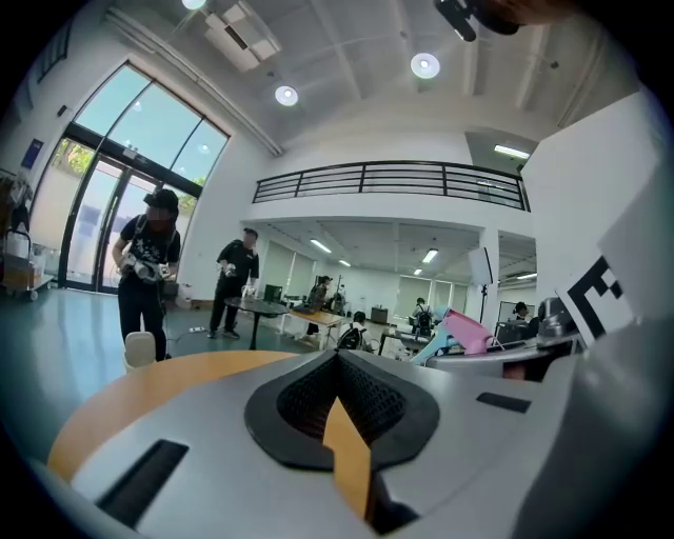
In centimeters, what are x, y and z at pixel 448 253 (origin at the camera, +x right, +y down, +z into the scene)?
(239.9, -41.8, 300.5)

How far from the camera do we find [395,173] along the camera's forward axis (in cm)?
215.5

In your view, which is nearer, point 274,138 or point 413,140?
point 413,140

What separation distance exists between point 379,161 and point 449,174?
1.09 m

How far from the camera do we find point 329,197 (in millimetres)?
2323

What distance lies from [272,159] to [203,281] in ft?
10.86

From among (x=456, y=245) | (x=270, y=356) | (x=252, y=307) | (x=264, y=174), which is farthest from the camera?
(x=264, y=174)

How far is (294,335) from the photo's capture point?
278.8 centimetres

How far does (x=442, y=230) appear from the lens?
2233 mm

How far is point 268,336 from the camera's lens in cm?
238.5

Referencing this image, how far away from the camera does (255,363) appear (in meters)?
0.47

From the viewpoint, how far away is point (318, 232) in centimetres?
353.4

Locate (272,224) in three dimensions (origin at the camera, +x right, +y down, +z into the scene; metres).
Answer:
(-1.599, -1.194, 3.715)

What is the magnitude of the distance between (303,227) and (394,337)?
284.2 centimetres

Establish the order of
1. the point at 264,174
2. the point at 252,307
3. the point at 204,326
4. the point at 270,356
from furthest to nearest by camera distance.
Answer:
the point at 264,174
the point at 204,326
the point at 252,307
the point at 270,356

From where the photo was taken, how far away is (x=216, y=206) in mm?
2561

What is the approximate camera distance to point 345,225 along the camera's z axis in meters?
2.96

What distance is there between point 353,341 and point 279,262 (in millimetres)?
3427

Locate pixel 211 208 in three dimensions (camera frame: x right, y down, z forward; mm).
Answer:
(-2414, -1229, 2482)

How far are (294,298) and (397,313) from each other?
11.420ft

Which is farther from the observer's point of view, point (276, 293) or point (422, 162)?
point (276, 293)

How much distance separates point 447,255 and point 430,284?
1.93m
